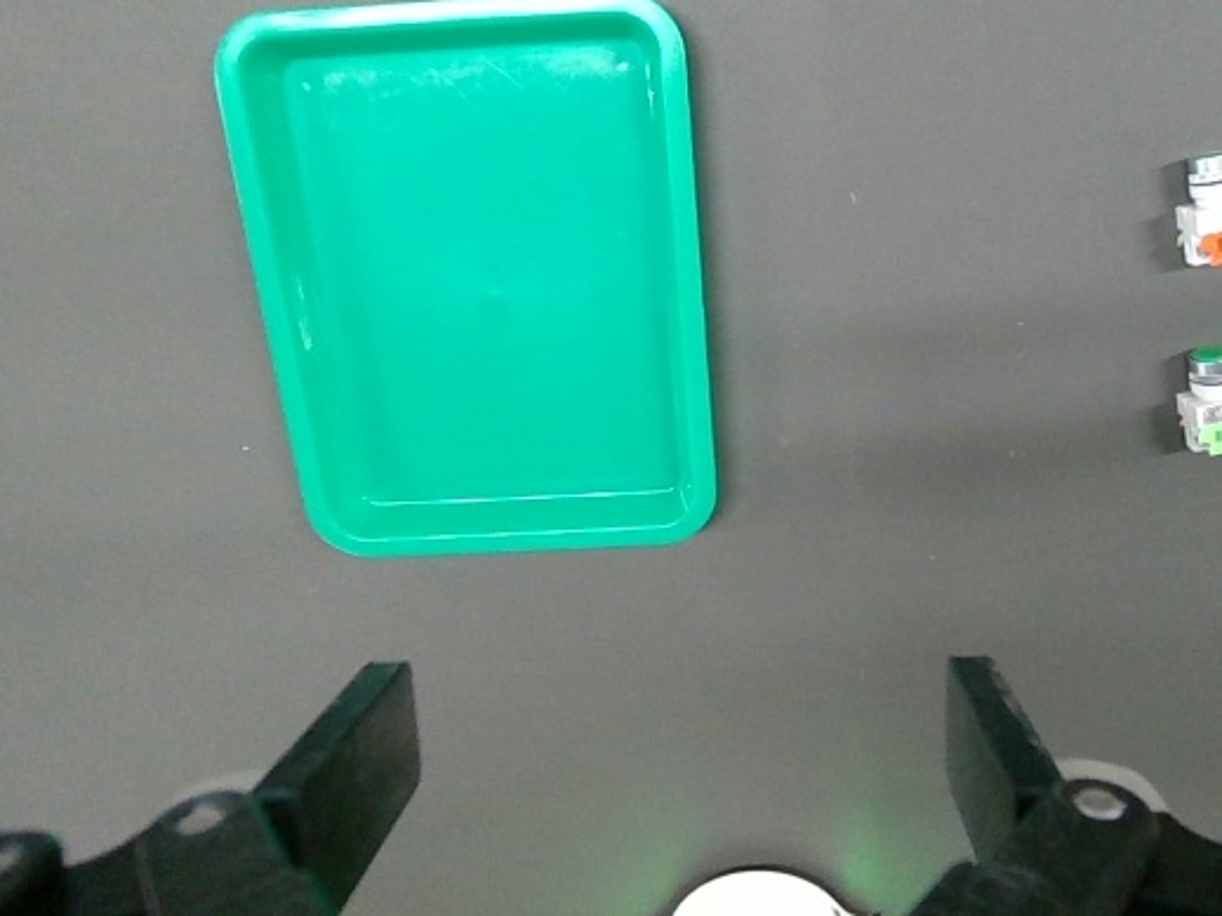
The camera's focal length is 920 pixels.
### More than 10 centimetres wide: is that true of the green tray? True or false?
true

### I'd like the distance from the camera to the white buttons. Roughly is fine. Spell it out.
fifty-six centimetres

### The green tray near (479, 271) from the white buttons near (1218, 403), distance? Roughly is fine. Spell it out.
forty-six centimetres

